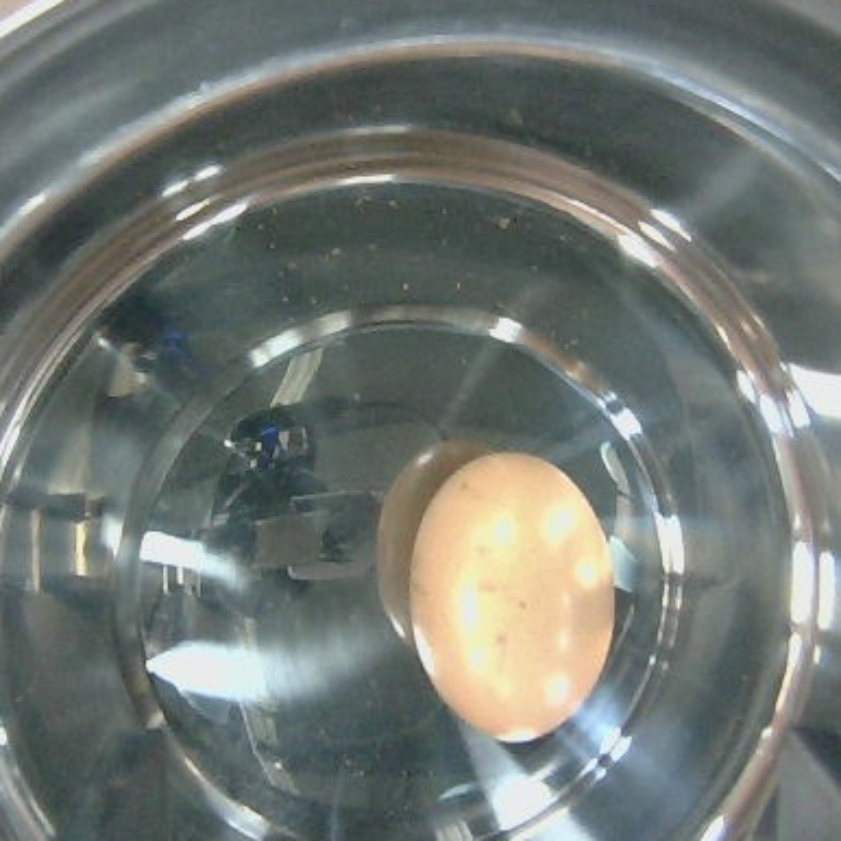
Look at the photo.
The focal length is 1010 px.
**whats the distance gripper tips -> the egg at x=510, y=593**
Approximately 0.049 metres

